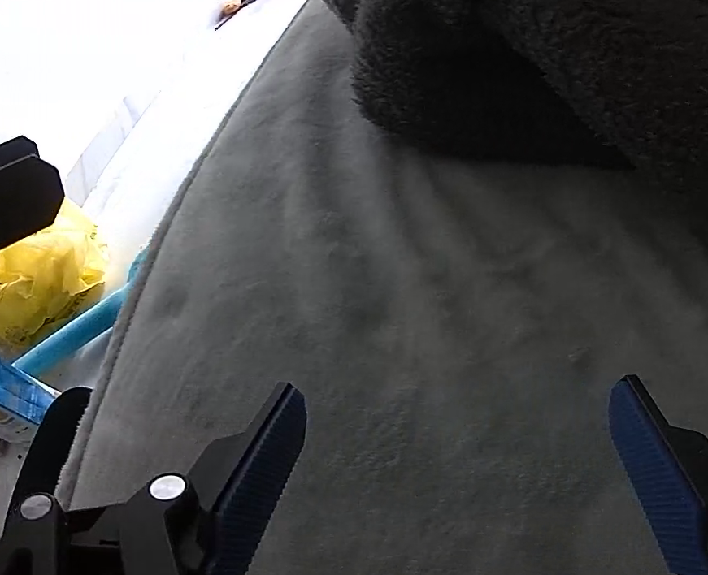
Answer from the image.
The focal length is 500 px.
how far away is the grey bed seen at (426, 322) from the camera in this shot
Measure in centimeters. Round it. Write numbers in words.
Nineteen centimetres.
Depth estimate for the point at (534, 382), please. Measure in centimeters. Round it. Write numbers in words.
Seventeen centimetres.
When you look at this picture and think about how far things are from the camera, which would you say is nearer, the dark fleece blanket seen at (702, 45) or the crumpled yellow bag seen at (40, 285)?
The dark fleece blanket.
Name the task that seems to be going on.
Possibly handling or folding a blanket
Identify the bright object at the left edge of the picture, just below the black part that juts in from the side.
It is a crumpled yellow plastic bag.
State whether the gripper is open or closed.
The gripper is open.
